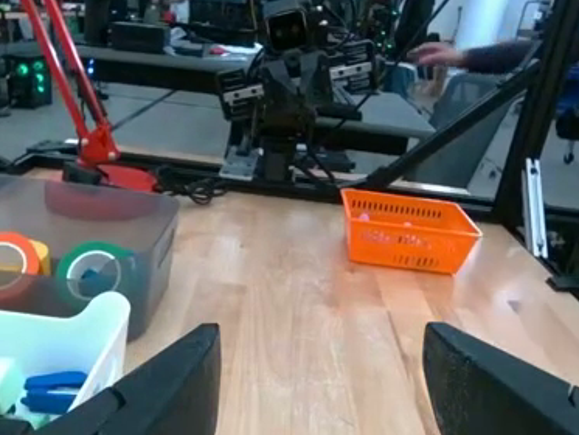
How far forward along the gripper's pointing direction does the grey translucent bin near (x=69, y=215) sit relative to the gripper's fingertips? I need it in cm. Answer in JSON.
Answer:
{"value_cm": 36.9}
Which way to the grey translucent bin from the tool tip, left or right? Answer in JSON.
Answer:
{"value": "left"}
